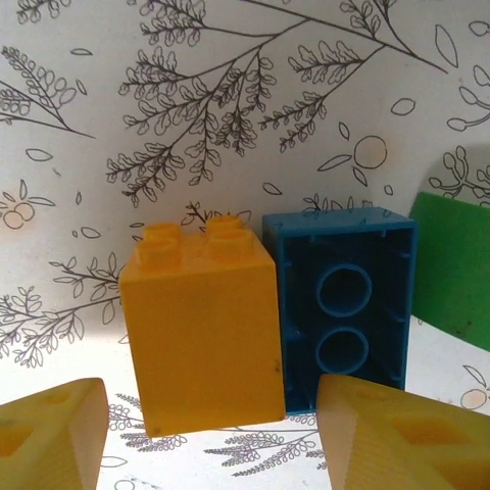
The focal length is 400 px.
To slide the blue brick at 348,311 toward the orange-yellow brick at 200,327, which way do I push it, right or left, from the camera's view?

left

After a 180-degree roll of the camera about its lens axis, is the orange-yellow brick at 200,327 pictured to the left or right of the blue brick at 348,311?

right

If I rotate the picture 270 degrees clockwise, is the gripper below or above the green brick at 476,286?

below

